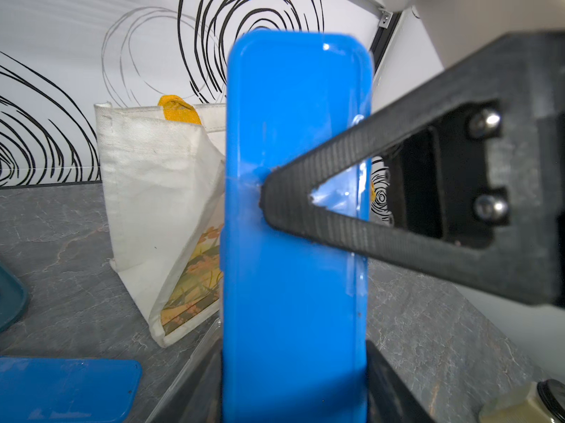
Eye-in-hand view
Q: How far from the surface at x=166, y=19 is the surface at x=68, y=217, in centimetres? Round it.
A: 33 cm
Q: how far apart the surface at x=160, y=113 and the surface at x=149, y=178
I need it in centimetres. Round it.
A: 6 cm
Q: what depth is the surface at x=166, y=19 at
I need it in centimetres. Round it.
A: 40 cm
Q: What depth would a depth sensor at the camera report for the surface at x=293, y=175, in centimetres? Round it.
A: 7 cm
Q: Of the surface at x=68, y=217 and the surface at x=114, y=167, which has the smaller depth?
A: The surface at x=114, y=167
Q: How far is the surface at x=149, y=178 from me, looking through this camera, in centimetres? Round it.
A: 23 cm
